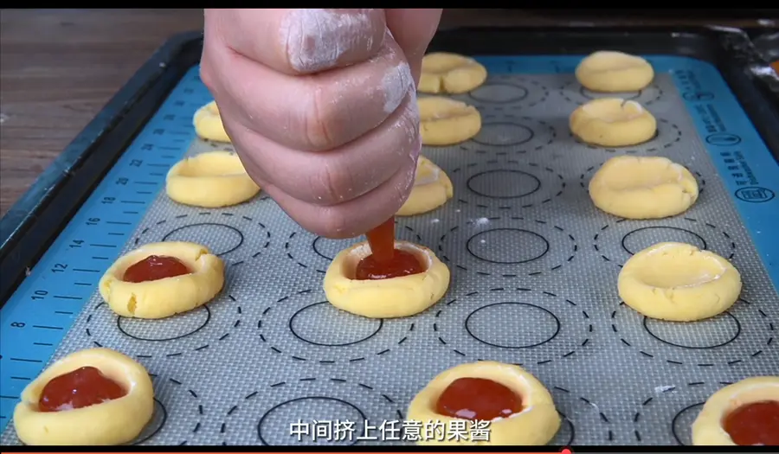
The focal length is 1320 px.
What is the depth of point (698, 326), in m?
0.429
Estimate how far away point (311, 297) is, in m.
0.453
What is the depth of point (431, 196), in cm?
49.9
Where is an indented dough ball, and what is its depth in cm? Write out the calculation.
Position in the image: (499, 428)
Edge pixels: (409, 406), (556, 411)
Size in the image = sqrt((556 - 409)**2 + (411 - 406)**2) = 147 px
True size ~ 4.3 cm
Depth = focal length * true size / size in the image = 1320 * 4.3 / 147 = 38.6 cm
